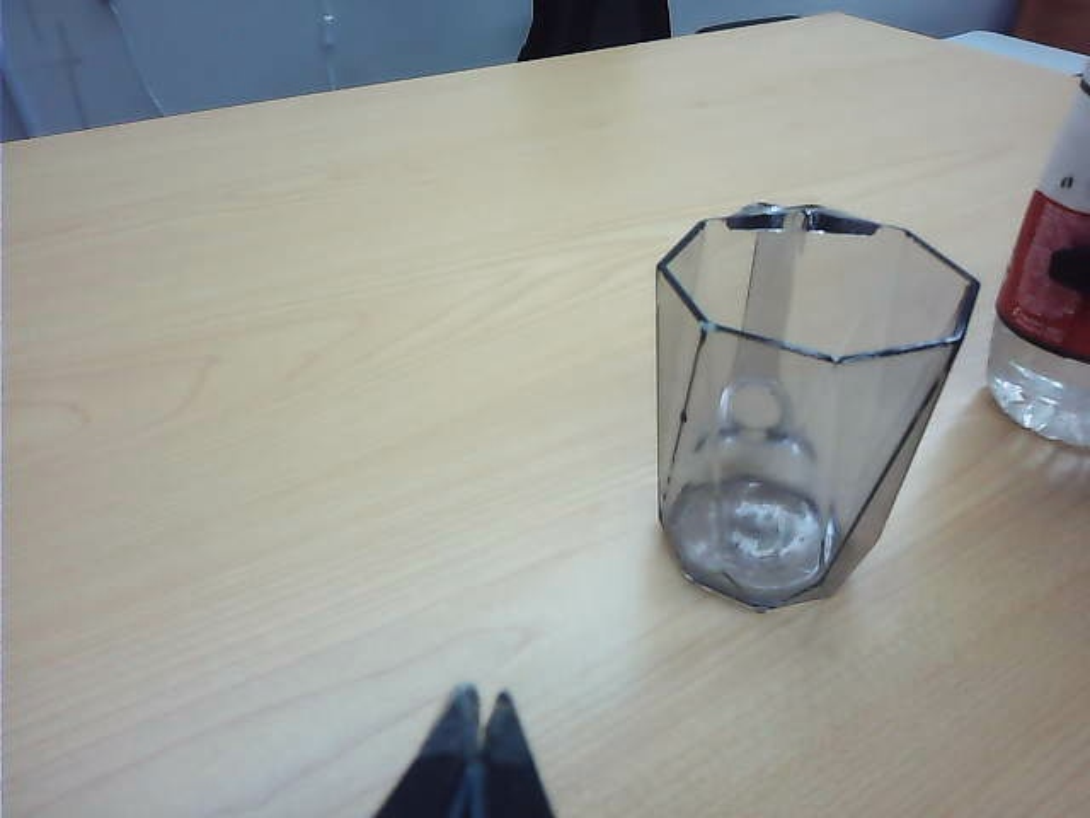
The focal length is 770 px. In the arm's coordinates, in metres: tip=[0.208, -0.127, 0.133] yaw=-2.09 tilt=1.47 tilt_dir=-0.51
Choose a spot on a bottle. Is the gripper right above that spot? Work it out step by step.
Bottle: pixel (1039, 362)
Going straight down, the gripper lands: below the image
Error right in the image ~ 0.187 m
Error up in the image ~ 0.200 m
Image right, in the arm's axes = (cos(yaw), sin(yaw)) = (cos(-2.09), sin(-2.09)) = (-0.496, -0.868)
Image up, in the arm's axes = (-sin(yaw), cos(yaw)) = (0.868, -0.496)
Move = error right * image right + error up * image up = 0.187 * (-0.496, -0.868) + 0.200 * (0.868, -0.496) = (0.081, -0.262) m
New position = tip + move = (0.208, -0.127) + (0.081, -0.262) = (0.289, -0.389) m
Distance to move = sqrt(0.081**2 + (-0.262)**2) = 0.274 m
Lined up (within 0.02 m)? 0.274 >= 0.02, so no
